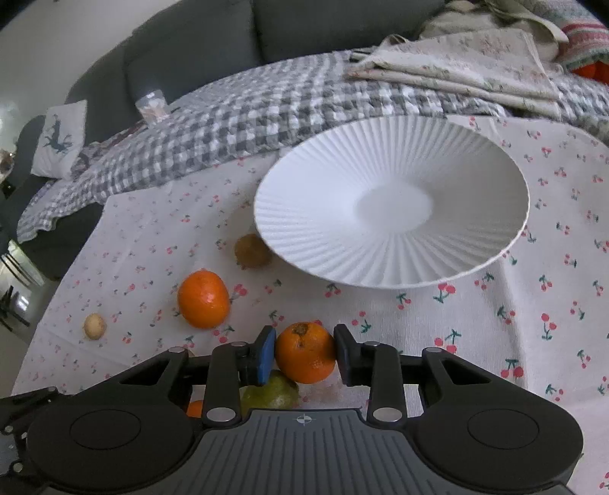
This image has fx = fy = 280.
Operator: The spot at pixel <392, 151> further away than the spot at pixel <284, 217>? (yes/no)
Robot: yes
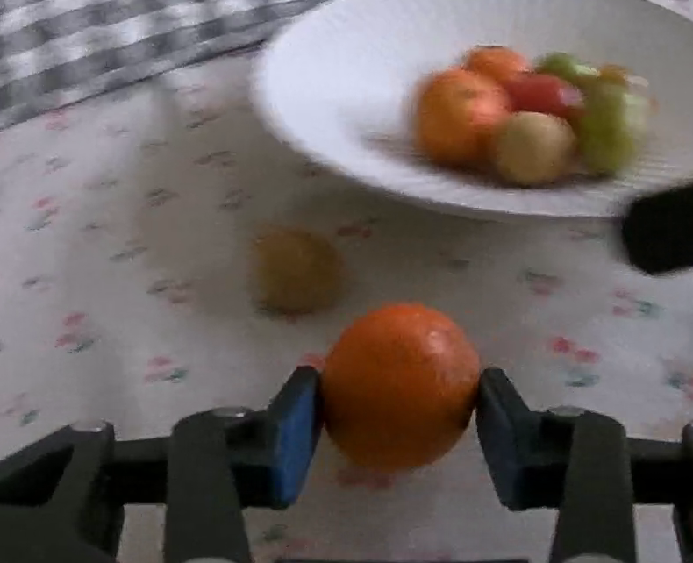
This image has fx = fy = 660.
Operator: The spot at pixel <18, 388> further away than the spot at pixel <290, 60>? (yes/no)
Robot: no
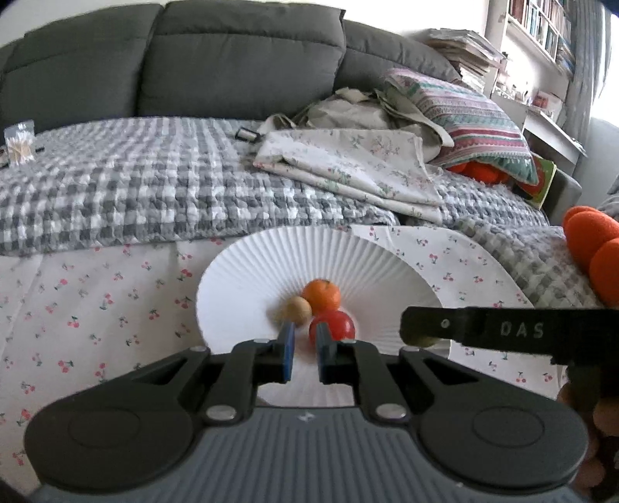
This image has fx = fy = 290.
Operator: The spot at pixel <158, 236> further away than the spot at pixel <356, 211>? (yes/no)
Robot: no
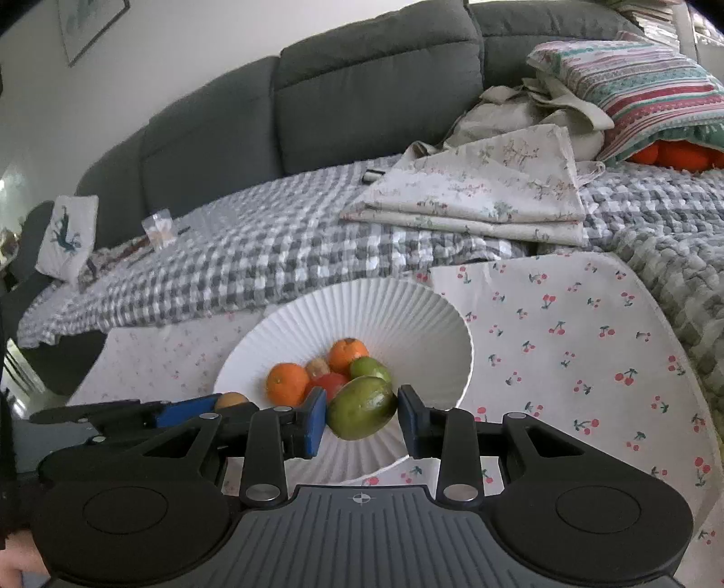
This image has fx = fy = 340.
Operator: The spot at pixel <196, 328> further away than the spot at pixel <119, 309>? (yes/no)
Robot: no
